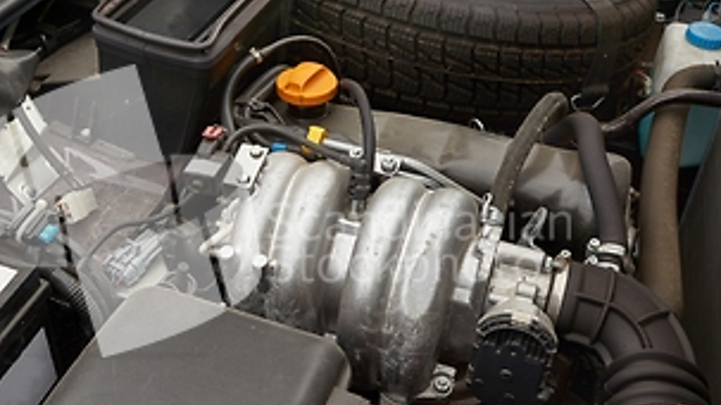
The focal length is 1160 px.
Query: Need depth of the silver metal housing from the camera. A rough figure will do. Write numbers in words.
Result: Ninety-eight centimetres
